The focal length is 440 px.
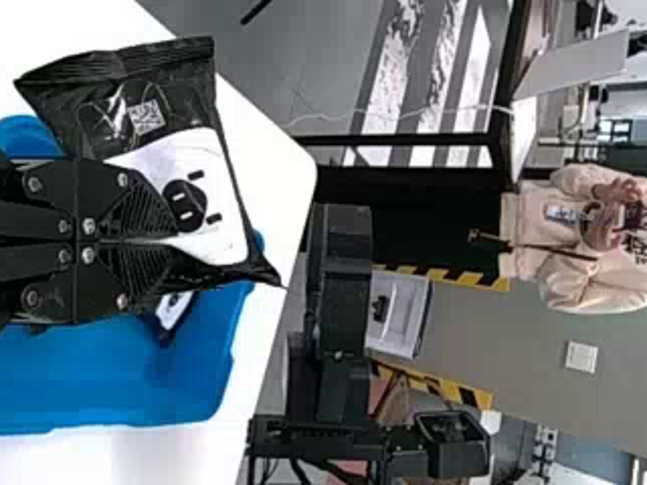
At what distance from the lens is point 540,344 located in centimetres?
218.8

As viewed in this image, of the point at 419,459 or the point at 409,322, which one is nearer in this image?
the point at 419,459

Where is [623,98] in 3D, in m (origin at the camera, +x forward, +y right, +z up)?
(8.927, 6.091, 2.942)

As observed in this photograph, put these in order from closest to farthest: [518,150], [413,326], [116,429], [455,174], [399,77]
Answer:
[116,429] → [518,150] → [455,174] → [413,326] → [399,77]

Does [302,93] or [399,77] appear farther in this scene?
[399,77]

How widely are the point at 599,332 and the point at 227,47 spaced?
206.7 cm

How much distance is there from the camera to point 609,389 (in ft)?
6.651

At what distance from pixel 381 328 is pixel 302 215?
187.5cm

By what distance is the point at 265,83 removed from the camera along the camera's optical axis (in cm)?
174.7

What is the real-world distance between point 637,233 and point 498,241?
38.3 centimetres

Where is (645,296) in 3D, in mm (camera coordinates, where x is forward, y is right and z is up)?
(1253, 916, -153)

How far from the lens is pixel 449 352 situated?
93.98 inches

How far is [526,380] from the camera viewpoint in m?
2.191

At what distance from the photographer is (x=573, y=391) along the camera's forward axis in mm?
2092

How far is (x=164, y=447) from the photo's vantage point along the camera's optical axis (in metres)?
0.571

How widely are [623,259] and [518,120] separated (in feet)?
1.676

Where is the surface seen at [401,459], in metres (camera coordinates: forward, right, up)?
(0.314, 0.056, -0.156)

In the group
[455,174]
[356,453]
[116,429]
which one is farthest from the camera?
[455,174]

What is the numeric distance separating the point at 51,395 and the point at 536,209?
1407 mm

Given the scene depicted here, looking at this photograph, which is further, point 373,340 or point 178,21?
point 373,340

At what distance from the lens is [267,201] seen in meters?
0.674

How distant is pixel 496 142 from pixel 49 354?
113.7 cm

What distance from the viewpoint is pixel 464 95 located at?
386.6cm
